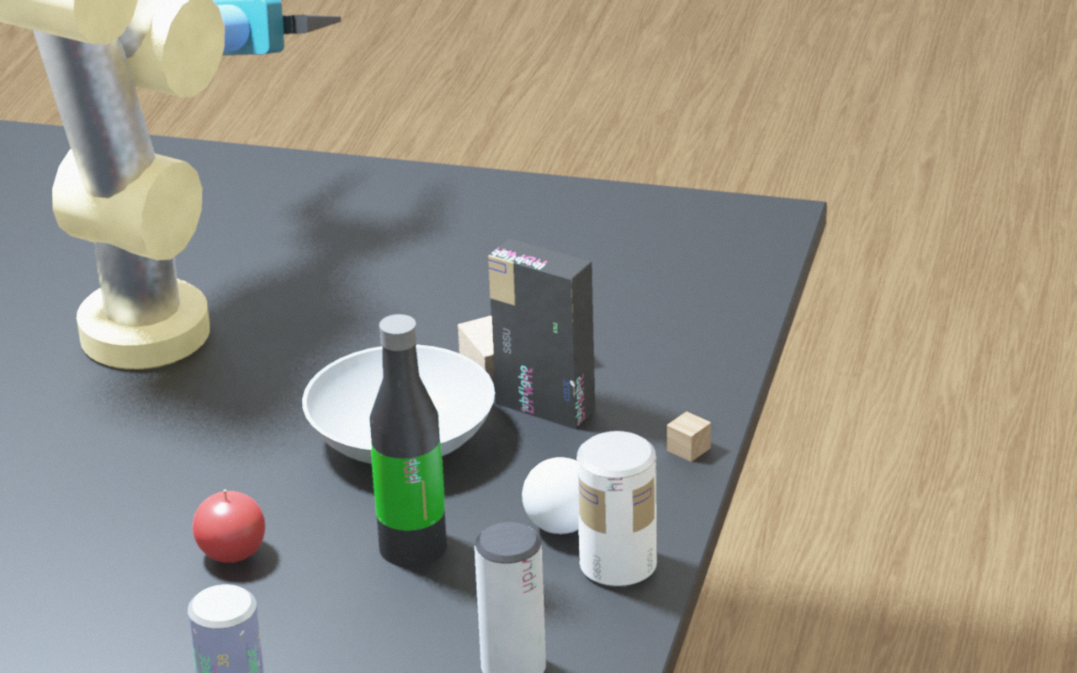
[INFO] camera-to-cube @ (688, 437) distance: 2.4 m.
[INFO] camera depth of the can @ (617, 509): 2.2 m.
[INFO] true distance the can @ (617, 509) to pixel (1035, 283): 2.0 m.
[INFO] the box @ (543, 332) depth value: 2.4 m.
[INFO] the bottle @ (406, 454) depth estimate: 2.2 m.
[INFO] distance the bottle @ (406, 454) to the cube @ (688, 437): 0.3 m.
